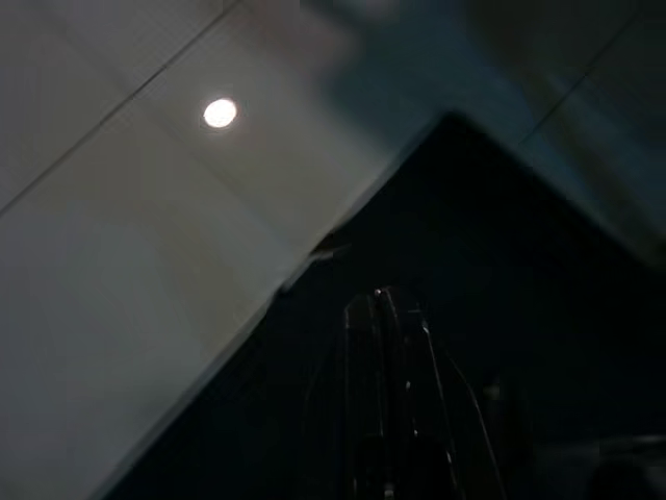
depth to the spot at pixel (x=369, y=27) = 83.0 centimeters
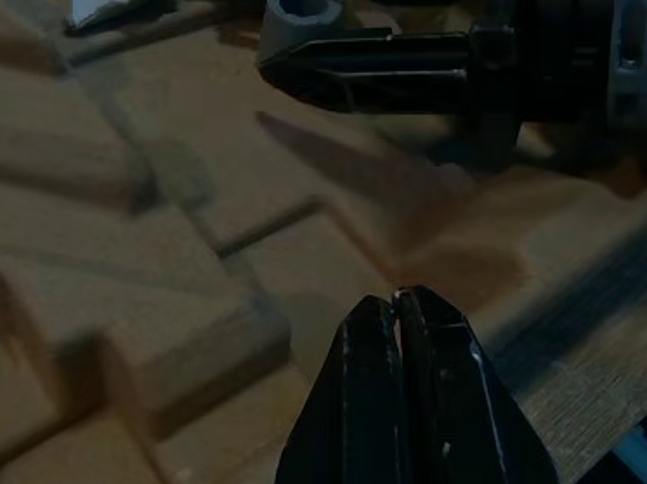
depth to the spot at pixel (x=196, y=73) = 25.7 centimeters
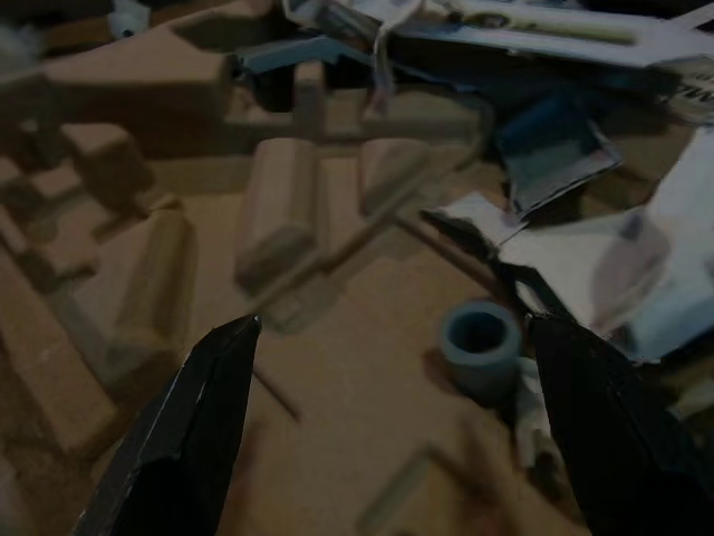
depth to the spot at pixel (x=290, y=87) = 24.8 centimeters
